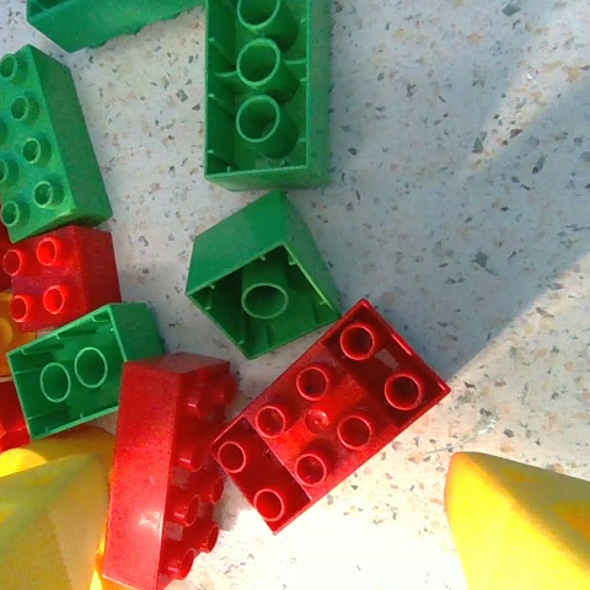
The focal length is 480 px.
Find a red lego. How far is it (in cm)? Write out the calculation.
Location: (360, 386)
Opposite edges: (245, 496), (406, 344)
Size in the image = sqrt((406 - 245)**2 + (496 - 344)**2) = 221 px
Physical size ~ 6.1 cm
Distance = focal length * physical size / size in the image = 480 * 6.1 / 221 = 13.2 cm
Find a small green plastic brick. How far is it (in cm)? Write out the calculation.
Location: (259, 279)
Opposite edges: (223, 221), (294, 339)
Size in the image = sqrt((294 - 223)**2 + (339 - 221)**2) = 138 px
Physical size ~ 4.0 cm
Distance = focal length * physical size / size in the image = 480 * 4.0 / 138 = 13.9 cm
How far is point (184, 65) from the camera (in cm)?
16.5
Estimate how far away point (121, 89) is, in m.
0.175
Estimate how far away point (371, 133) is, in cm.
14.2
